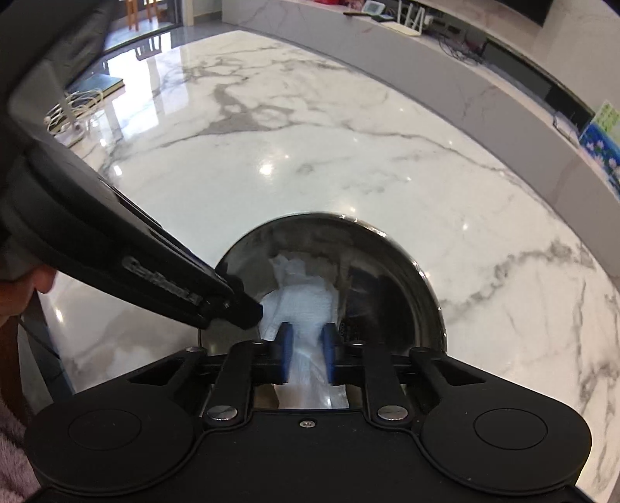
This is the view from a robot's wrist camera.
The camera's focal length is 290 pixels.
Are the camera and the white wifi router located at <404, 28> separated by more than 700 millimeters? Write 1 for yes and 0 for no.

1

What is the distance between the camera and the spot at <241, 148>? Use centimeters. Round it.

About 30 centimeters from the camera.

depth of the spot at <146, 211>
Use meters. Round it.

The depth is 0.25 meters.

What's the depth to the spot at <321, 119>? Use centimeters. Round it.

I'd estimate 35 centimeters.

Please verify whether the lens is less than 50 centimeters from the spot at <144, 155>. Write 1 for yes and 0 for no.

1

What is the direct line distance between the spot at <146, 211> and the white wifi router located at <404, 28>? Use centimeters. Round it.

155 centimeters or so.

